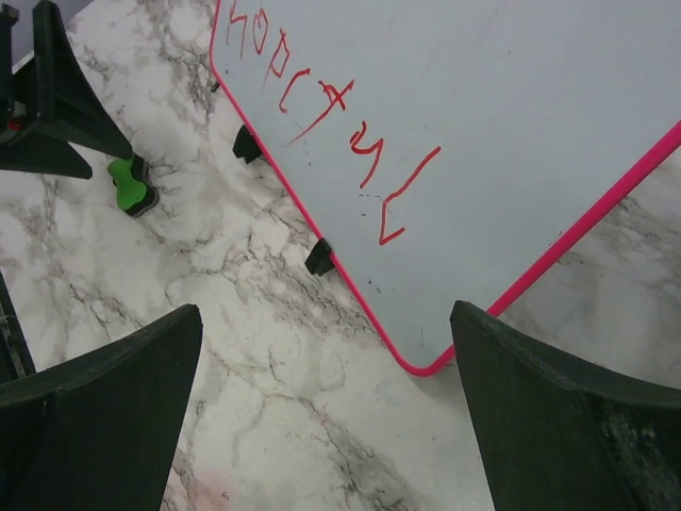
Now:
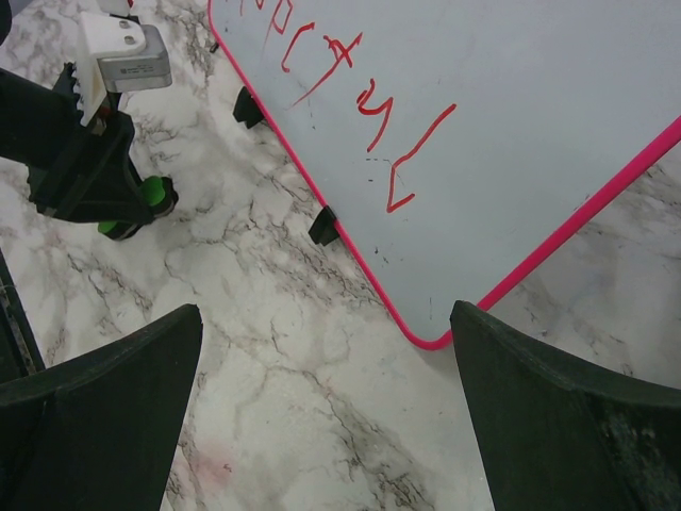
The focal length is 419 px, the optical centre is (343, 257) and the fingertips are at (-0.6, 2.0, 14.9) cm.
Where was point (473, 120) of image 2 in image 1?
[459, 159]
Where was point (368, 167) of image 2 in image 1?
[361, 202]
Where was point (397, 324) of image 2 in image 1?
[390, 351]
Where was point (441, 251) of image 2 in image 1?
[430, 282]
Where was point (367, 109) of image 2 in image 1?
[360, 148]
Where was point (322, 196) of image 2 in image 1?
[318, 228]
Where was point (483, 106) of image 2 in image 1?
[466, 149]
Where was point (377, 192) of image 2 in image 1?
[369, 225]
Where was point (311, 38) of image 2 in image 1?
[306, 83]
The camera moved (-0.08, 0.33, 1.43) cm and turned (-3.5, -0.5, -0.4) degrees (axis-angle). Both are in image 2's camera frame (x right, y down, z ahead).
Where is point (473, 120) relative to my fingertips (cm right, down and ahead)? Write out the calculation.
In image 1: (459, 159)
Lens distortion: small, but there's too little parallax to triangulate reliably
Depth ≈ 20.7 cm
Right of the camera = (x − centre x) × depth ÷ focal length = (473 − 343) × 20.7 ÷ 419 = 6.4 cm
Down from the camera = (y − centre y) × depth ÷ focal length = (120 − 257) × 20.7 ÷ 419 = -6.8 cm
From the fingertips = (right, down, depth) − fingertips = (6.4, -6.8, 20.7) − (-0.6, 2.0, 14.9) = (7.0, -8.8, 5.8) cm
If I closed now, would that point be between the fingertips? no
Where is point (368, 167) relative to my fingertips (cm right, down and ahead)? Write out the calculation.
In image 1: (361, 202)
Lens distortion: small
Without the rotation = (361, 202) rotated by (3.5, 0.5, 0.4) degrees = (365, 176)
Shift in y = 176 − 167 = 9 px, too small to triangulate
Depth ≈ 27.5 cm
Right of the camera = (x − centre x) × depth ÷ focal length = (368 − 343) × 27.5 ÷ 419 = 1.6 cm
Down from the camera = (y − centre y) × depth ÷ focal length = (167 − 257) × 27.5 ÷ 419 = -5.9 cm
From the fingertips = (right, down, depth) − fingertips = (1.6, -5.9, 27.5) − (-0.6, 2.0, 14.9) = (2.2, -7.9, 12.6) cm
If I closed now, would that point be between the fingertips? no
